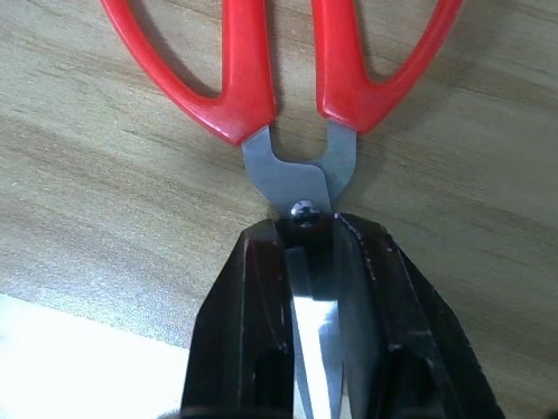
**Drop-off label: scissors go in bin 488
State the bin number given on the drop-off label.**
The scissors go in bin 488.

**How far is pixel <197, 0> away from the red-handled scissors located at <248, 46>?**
Around 0.020 m

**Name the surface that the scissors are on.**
A wood-grain surface

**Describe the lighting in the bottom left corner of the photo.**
Very bright and washed out

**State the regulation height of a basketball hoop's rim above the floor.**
10 feet (about 3.05 m)

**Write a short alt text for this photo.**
A black gripper is positioned around a pair of scissors with red handles on a wood-grain surface.

